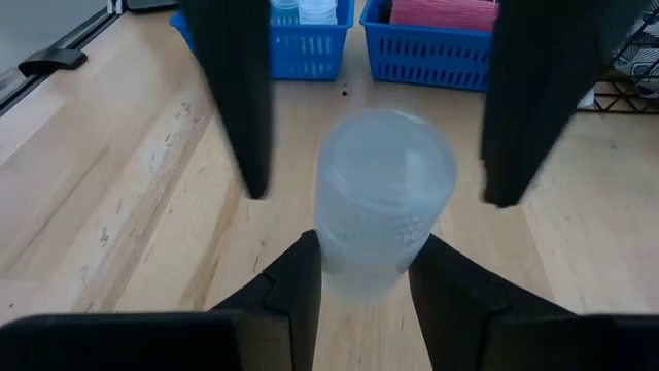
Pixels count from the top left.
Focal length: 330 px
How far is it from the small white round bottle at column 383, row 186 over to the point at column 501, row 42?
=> Around 4.7 cm.
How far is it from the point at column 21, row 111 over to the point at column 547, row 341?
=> Around 39.4 cm.
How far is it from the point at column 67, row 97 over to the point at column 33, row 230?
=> Around 15.3 cm.
